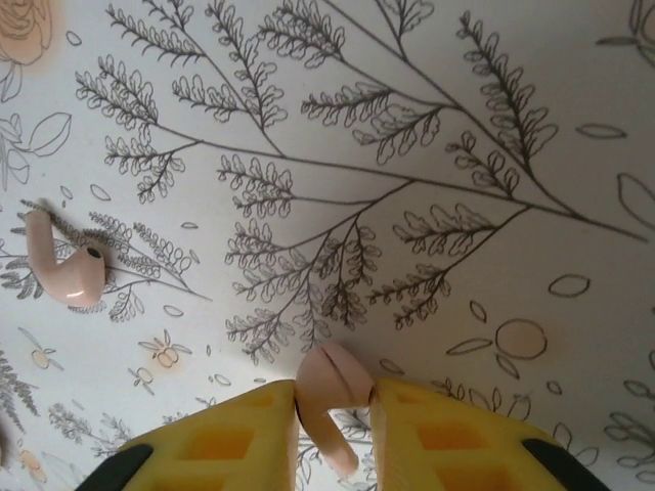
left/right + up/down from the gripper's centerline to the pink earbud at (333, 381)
Left 0.1 cm, up 0.8 cm.
